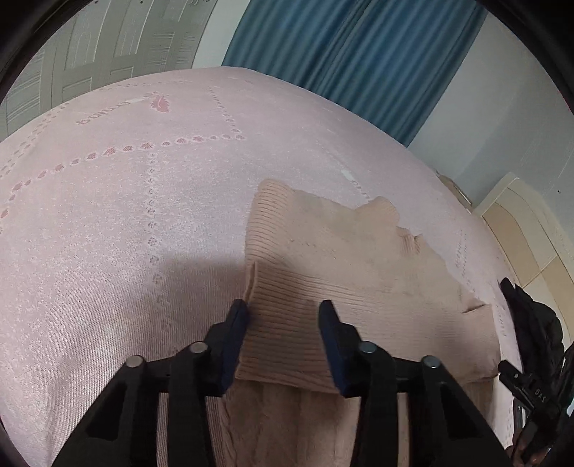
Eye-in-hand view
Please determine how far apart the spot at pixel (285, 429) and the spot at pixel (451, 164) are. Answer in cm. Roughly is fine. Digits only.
262
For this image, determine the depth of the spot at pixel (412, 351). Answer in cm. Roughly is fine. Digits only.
16
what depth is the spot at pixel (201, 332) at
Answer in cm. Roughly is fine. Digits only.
13
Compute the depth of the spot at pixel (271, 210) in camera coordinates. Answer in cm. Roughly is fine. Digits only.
18
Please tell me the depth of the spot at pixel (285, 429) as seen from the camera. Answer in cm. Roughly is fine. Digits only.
10
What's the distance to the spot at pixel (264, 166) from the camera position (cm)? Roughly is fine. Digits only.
28
